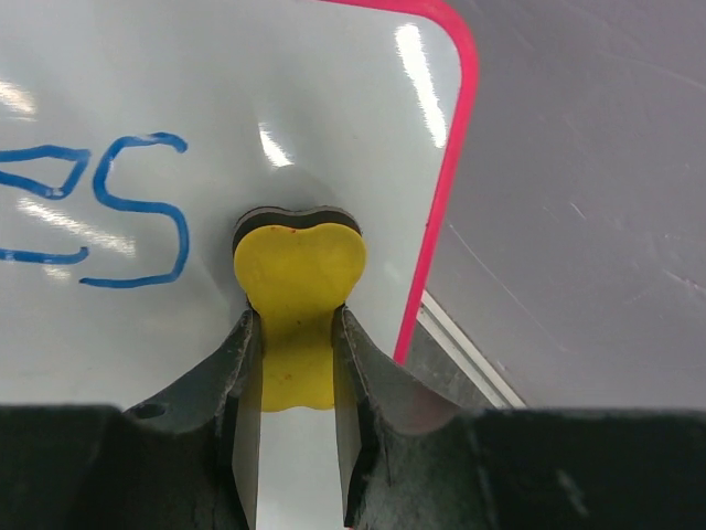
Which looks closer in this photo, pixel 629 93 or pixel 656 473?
pixel 656 473

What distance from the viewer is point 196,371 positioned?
0.302ft

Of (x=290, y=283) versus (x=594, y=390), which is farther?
(x=594, y=390)

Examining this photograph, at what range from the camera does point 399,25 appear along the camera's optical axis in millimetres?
140

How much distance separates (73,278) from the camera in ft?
0.455

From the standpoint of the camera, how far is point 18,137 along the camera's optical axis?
0.382 ft

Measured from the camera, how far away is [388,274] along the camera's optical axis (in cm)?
18.3

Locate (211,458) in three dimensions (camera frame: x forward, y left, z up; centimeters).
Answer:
(6.1, 1.9, -2.5)

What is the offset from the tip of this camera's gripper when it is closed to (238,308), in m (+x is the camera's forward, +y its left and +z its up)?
(0.017, 0.024, 0.002)

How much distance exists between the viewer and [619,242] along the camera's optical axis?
0.257 metres

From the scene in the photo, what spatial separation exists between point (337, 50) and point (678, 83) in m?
0.140

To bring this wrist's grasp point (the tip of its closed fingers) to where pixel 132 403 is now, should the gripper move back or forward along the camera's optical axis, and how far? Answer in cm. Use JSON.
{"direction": "forward", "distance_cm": 1.9}

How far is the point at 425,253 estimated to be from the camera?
0.599 ft

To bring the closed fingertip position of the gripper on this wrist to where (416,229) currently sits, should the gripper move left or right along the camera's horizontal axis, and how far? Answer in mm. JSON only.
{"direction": "right", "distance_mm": 39}

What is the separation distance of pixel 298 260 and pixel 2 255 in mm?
86

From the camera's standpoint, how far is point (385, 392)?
85 millimetres

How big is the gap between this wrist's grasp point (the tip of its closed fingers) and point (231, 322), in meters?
0.033

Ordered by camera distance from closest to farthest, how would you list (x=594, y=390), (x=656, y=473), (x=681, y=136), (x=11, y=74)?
1. (x=656, y=473)
2. (x=11, y=74)
3. (x=681, y=136)
4. (x=594, y=390)

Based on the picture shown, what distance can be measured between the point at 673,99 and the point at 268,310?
0.585 feet

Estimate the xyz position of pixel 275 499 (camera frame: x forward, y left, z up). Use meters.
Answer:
(0.224, 0.037, -0.112)

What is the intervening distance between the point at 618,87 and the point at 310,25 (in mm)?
144

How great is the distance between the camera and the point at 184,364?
16.8cm

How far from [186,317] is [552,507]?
14.5 cm

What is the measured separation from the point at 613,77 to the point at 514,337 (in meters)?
0.208

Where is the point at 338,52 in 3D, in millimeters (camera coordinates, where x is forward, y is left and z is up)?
(137, 5, 61)

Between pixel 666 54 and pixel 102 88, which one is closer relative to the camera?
pixel 102 88

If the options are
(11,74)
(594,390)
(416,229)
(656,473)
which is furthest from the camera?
(594,390)
